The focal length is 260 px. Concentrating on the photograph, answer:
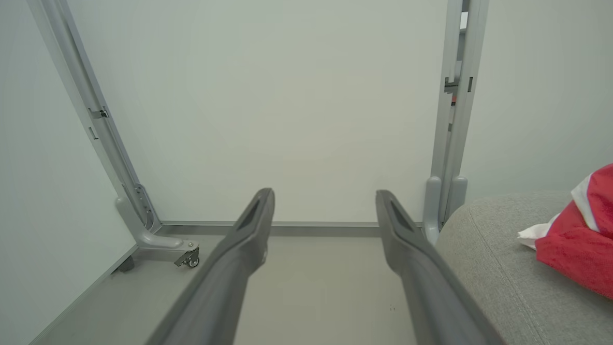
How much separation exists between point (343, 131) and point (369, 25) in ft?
0.808

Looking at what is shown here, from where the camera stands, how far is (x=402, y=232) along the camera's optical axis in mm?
86

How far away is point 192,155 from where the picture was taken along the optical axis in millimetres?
759

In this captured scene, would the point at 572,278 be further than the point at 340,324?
No

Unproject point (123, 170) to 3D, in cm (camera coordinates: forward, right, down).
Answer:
(76.6, -54.4, -0.7)

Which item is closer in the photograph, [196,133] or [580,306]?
[580,306]

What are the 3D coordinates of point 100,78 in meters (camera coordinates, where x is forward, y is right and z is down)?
(0.697, -0.565, -0.257)

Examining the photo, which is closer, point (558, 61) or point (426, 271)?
point (426, 271)

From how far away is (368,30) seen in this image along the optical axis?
1.801ft

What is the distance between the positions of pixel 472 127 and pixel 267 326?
2.222 ft

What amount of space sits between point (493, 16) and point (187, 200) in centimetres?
94.1

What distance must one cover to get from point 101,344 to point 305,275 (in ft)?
1.701

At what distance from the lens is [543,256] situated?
240 mm

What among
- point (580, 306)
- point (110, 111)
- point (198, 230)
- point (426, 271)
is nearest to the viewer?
point (426, 271)

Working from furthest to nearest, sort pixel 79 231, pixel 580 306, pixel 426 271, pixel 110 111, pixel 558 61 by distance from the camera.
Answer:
1. pixel 110 111
2. pixel 79 231
3. pixel 558 61
4. pixel 580 306
5. pixel 426 271

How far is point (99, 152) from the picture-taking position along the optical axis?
679 millimetres

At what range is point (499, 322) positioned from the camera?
24.9 centimetres

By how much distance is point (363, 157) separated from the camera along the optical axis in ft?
2.225

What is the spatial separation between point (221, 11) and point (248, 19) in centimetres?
6.4

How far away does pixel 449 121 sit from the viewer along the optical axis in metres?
0.606

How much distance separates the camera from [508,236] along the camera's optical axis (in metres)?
0.312

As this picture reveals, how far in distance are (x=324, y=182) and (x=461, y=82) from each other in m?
0.417

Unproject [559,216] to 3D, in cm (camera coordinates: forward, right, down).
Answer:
(25.6, 27.7, 4.8)
